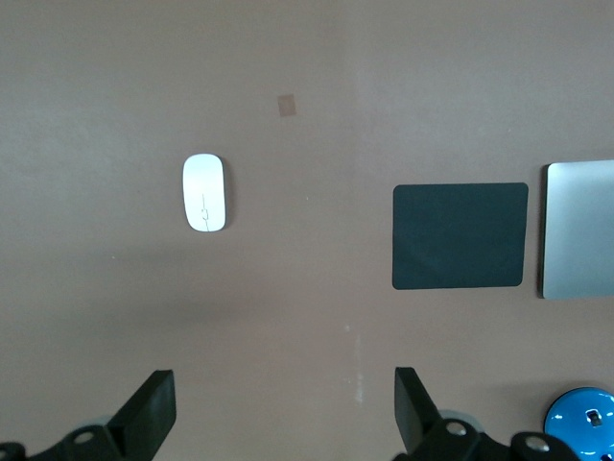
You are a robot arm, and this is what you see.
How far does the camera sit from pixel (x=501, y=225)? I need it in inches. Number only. 22
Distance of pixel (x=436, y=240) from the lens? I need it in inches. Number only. 22
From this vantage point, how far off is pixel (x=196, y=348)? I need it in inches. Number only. 23
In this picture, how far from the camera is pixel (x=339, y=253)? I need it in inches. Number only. 22
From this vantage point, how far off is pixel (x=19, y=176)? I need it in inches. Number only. 21
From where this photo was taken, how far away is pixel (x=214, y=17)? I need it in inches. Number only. 20
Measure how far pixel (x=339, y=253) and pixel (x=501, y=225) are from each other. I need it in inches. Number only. 10
